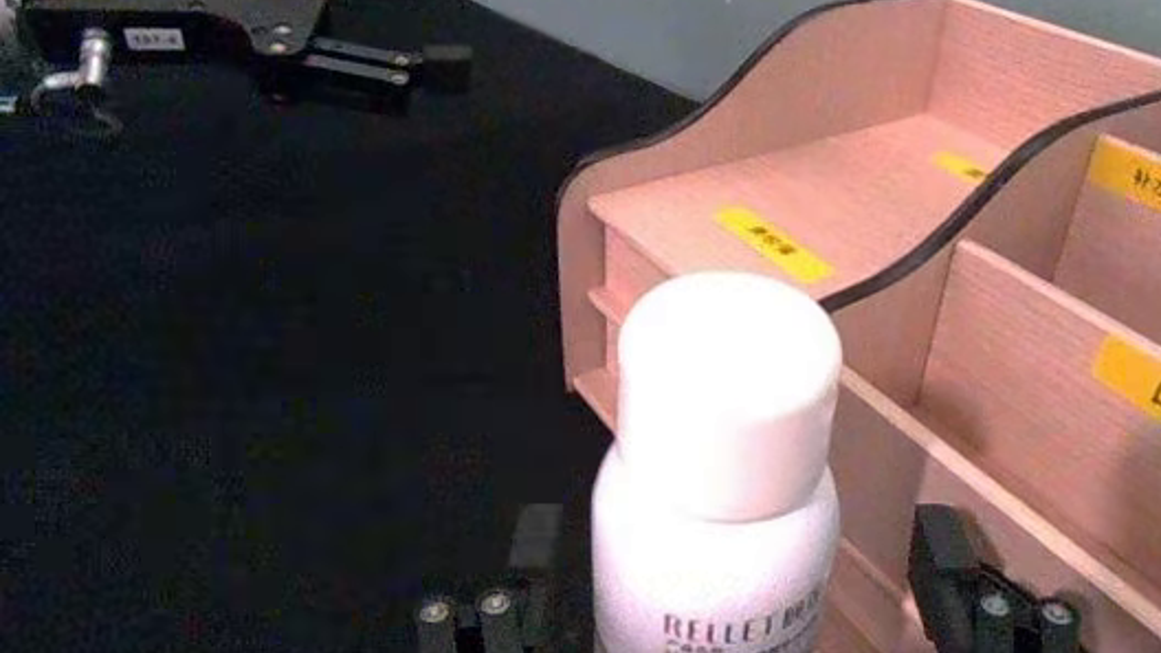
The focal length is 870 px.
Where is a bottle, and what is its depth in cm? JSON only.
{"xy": [715, 515], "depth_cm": 13.3}
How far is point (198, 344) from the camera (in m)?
0.350
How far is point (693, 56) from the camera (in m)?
0.607
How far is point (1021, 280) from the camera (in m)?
0.229
